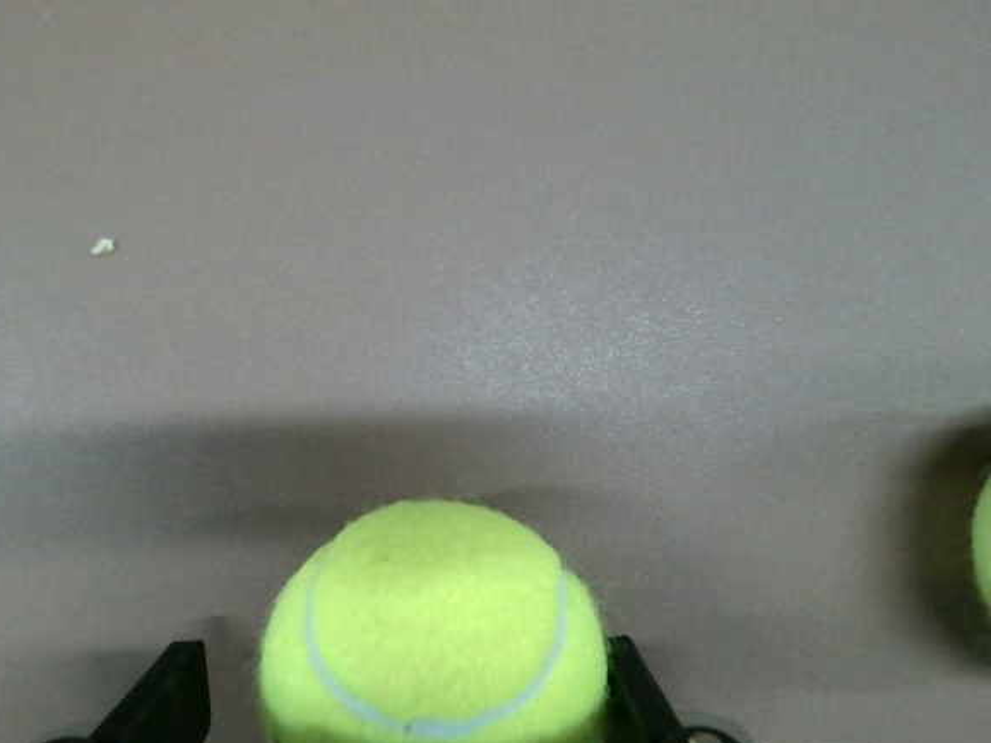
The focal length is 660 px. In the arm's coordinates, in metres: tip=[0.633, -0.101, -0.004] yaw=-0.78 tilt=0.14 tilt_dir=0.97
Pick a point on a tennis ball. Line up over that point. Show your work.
Tennis ball: at (433, 666)
Where the gripper would land: (403, 654)
Error right in the picture ~ 0.009 m
Error up in the picture ~ 0.018 m
Picture right, in the arm's axes = (cos(yaw), sin(yaw)) = (cos(-0.78), sin(-0.78)) = (0.711, -0.703)
Picture up, in the arm's axes = (-sin(yaw), cos(yaw)) = (0.703, 0.711)
Move = error right * picture right + error up * picture up = 0.009 * (0.711, -0.703) + 0.018 * (0.703, 0.711) = (0.019, 0.006) m
Target = tip + move = (0.633, -0.101) + (0.019, 0.006) = (0.652, -0.095) m
Length of the move = sqrt(0.019**2 + 0.006**2) = 0.01992 m
Lined up before moving (within 0.02 m)? 0.01992 < 0.02, so yes
